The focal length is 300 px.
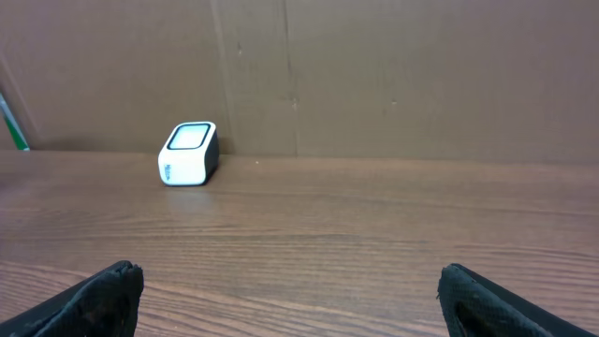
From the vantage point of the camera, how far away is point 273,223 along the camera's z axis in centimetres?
44.0

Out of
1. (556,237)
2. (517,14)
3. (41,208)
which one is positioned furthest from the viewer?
(41,208)

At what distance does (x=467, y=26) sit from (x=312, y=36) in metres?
0.256

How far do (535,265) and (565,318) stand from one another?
0.067m

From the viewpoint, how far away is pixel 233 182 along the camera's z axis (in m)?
0.568

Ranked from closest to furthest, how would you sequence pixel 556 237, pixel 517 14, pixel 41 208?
pixel 556 237 → pixel 517 14 → pixel 41 208

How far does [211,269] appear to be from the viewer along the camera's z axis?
0.364 meters

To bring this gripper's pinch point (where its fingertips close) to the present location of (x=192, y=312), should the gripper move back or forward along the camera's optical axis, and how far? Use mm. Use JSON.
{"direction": "forward", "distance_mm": 215}

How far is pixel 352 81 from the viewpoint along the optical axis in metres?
0.566

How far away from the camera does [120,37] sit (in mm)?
650

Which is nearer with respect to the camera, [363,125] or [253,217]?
[253,217]

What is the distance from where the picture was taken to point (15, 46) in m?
0.733

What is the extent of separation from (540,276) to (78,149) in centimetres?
101.0

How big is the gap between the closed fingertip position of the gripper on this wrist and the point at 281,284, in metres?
0.259

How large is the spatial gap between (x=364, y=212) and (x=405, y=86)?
25.3 centimetres

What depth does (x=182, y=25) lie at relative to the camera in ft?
1.977

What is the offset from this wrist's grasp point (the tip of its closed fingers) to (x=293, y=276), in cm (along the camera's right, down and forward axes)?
(-0.4, 8.9, 24.9)

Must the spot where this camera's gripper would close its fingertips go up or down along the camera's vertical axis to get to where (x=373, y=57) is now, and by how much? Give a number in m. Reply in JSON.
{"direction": "up", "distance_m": 0.230}

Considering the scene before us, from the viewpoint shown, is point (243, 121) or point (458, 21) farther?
point (243, 121)

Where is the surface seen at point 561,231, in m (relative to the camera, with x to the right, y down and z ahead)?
(0.330, 0.080, 0.375)

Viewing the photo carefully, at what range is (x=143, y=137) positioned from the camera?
0.747 metres

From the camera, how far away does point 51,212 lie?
20.41 inches

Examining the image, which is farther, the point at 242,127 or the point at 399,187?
the point at 242,127

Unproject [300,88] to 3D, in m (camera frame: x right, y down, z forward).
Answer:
(0.008, -0.154, 0.595)

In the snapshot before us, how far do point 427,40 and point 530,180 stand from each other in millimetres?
284

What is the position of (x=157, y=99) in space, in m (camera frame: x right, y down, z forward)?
(-0.318, -0.154, 0.690)

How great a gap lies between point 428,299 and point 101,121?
2.678 feet
